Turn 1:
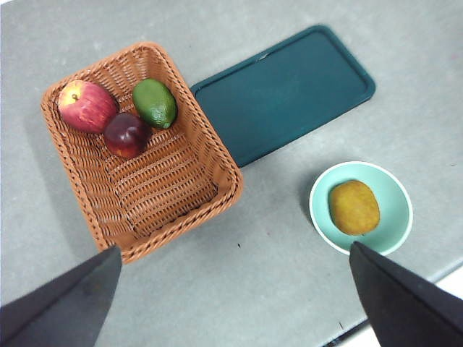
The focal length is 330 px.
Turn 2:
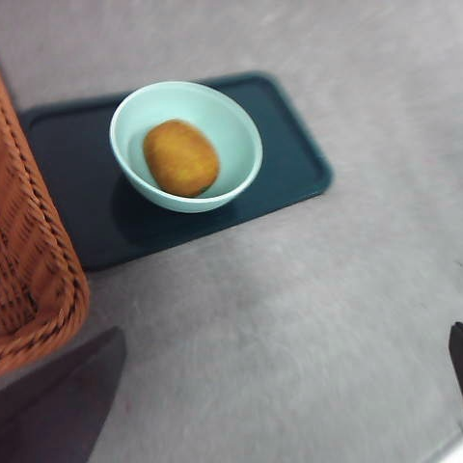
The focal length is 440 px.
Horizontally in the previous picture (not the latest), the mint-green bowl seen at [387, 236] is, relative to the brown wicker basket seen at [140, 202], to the right.
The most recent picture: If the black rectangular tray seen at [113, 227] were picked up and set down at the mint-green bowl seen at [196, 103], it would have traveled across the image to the right.
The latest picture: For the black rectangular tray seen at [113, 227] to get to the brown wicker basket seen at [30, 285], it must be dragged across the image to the left.
